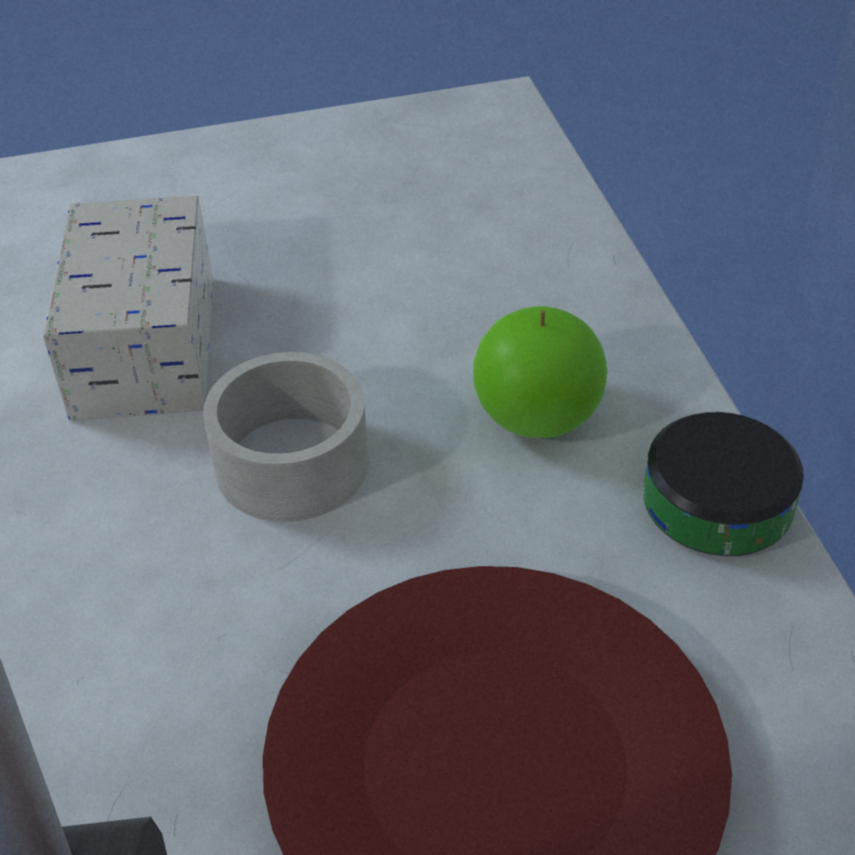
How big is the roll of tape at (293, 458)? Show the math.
Real size ≈ 10.2 cm
Endpoints: (273, 354), (306, 519)
Apparent size = √((306 − 273)² + (519 − 354)²) = 168 px
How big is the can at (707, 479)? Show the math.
Real size ≈ 8.2 cm
Endpoints: (647, 464), (797, 502)
Apparent size = √((797 − 647)² + (502 − 464)²) = 155 px
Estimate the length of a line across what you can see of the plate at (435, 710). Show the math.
Real size ≈ 21.4 cm
Endpoints: (273, 710), (717, 710)
Apparent size = 717 − 273 = 444 px
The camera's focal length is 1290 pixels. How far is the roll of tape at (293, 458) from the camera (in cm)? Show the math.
Depth = focal length × real size ÷ apparent size = 1290 × 10.2 ÷ 168 = 78.3 cm
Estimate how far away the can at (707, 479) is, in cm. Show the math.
Depth = focal length × real size ÷ apparent size = 1290 × 8.2 ÷ 155 = 68.2 cm
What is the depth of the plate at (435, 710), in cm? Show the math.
Depth = focal length × real size ÷ apparent size = 1290 × 21.4 ÷ 444 = 62.2 cm
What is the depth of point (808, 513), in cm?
140.0
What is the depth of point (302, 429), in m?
0.783
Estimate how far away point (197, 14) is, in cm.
306.0
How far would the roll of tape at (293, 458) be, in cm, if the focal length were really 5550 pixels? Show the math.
Depth = focal length × real size ÷ apparent size = 5550 × 10.2 ÷ 168 = 337.0 cm
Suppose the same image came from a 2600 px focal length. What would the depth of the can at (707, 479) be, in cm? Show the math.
Depth = focal length × real size ÷ apparent size = 2600 × 8.2 ÷ 155 = 137.5 cm
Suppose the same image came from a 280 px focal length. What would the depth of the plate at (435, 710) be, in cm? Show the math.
Depth = focal length × real size ÷ apparent size = 280 × 21.4 ÷ 444 = 13.5 cm
